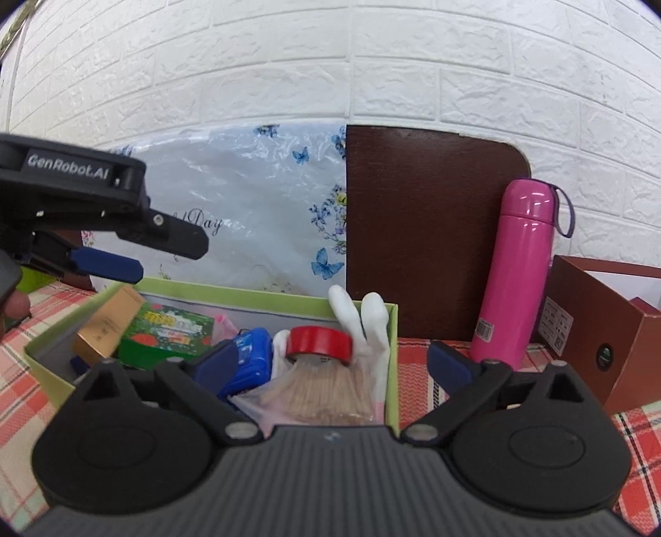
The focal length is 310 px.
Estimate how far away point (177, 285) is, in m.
0.275
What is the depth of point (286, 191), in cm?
34.0
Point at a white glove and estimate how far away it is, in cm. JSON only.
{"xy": [374, 318], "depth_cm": 21.3}
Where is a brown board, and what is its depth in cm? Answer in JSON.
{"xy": [429, 227], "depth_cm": 32.4}
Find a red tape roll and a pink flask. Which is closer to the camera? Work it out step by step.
Red tape roll: pixel (320, 345), depth: about 18.2 cm
Pink flask: pixel (525, 269), depth: about 25.2 cm
Depths: 18.2 < 25.2
Closer: red tape roll
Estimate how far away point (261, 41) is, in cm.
30.9
